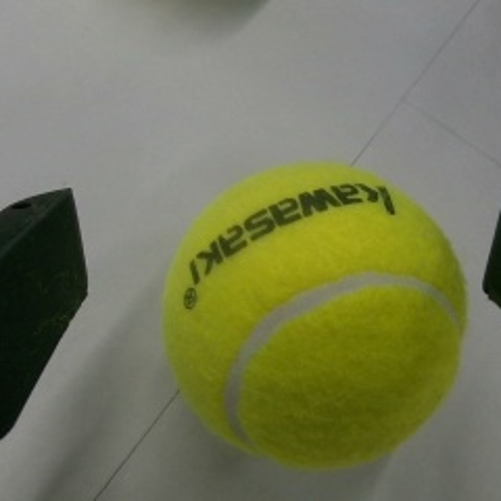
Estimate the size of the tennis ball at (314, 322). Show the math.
Actual span ≈ 5.8 cm
Edges: (314, 163), (314, 468)
Span in pixels = 468 - 163 = 305 px
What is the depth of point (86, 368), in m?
0.122
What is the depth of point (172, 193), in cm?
14.8
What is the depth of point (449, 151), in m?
0.175
